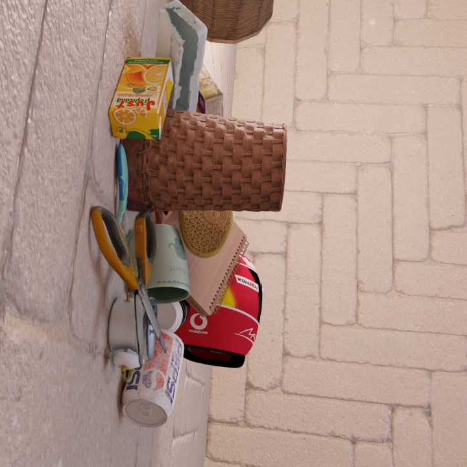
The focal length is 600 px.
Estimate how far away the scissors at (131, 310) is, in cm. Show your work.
Edges: (108, 209), (130, 367)
Real span across the line of sight ≈ 19.7 cm
Apparent span = √((130 - 108)² + (367 - 209)²) = 160 px
Depth = focal length × real span / apparent span = 600 × 19.7 / 160 = 73.9 cm
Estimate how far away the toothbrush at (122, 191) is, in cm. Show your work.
Edges: (122, 143), (121, 229)
Real span across the line of sight ≈ 10.9 cm
Apparent span = √((122 - 121)² + (229 - 143)²) = 86 px
Depth = focal length × real span / apparent span = 600 × 10.9 / 86 = 76.0 cm
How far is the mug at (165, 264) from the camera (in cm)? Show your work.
Edges: (162, 223), (167, 304)
Real span across the line of sight ≈ 11.8 cm
Apparent span = √((167 - 162)² + (304 - 223)²) = 81 px
Depth = focal length × real span / apparent span = 600 × 11.8 / 81 = 87.4 cm
